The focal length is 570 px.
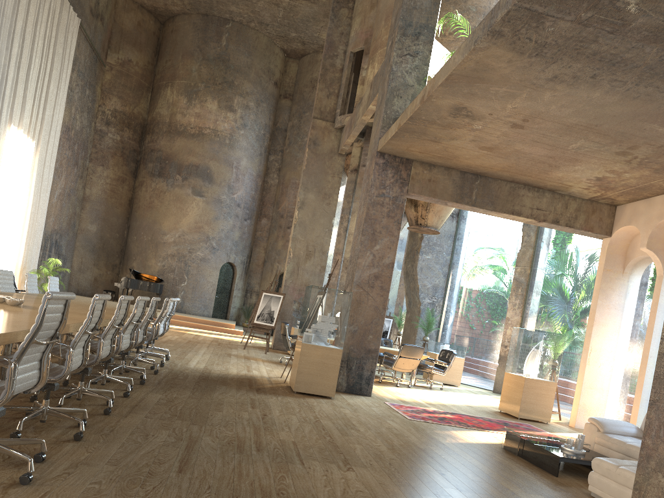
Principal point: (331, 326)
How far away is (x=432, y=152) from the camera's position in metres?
8.57

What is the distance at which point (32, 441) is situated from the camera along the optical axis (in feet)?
10.8

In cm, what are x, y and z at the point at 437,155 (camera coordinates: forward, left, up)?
(868, -161, 259)

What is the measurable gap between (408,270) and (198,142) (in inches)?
402

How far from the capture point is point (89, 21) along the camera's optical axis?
18.6m

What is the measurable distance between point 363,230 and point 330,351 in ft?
7.08

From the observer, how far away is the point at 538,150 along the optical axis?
25.3 feet

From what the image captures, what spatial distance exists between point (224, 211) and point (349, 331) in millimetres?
14447

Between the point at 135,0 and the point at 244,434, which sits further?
the point at 135,0

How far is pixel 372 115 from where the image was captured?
12544 mm

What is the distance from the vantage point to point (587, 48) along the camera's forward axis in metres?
5.00

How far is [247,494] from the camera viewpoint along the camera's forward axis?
11.3 feet

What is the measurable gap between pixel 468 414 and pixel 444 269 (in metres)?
7.65

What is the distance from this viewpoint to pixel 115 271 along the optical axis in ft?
74.2

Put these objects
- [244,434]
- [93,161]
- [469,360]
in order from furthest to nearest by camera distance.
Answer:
[469,360] > [93,161] > [244,434]

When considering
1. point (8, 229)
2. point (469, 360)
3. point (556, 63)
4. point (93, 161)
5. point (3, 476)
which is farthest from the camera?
point (469, 360)

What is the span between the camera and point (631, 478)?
449 cm

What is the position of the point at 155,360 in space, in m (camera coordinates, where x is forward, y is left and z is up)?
(8.93, 2.76, -0.55)

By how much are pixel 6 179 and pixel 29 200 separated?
1.62 metres

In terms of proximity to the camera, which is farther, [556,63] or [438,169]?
[438,169]

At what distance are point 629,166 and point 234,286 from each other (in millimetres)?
17210

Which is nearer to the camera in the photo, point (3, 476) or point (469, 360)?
point (3, 476)

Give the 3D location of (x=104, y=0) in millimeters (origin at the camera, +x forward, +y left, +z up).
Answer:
(19628, 7851, 11197)
